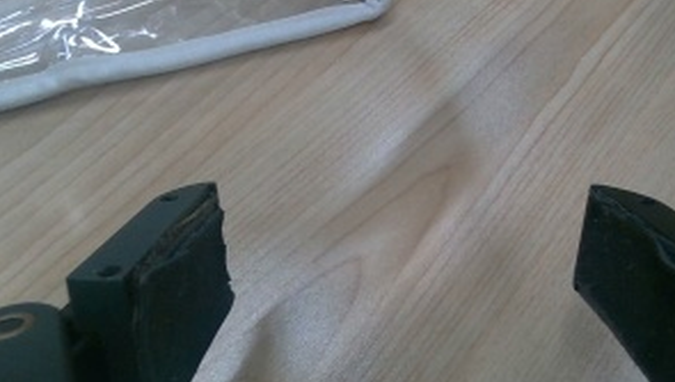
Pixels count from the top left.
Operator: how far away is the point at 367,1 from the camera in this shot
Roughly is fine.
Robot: 18 centimetres
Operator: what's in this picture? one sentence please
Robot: two dark gripper fingers are open over a light wooden surface, with part of a clear plastic item with a pale edge at the top left.
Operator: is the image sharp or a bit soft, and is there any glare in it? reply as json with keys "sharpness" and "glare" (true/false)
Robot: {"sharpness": "a bit soft", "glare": true}
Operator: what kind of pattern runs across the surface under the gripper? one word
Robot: woodgrain
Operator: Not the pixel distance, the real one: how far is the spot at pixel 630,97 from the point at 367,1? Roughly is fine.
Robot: 10 centimetres
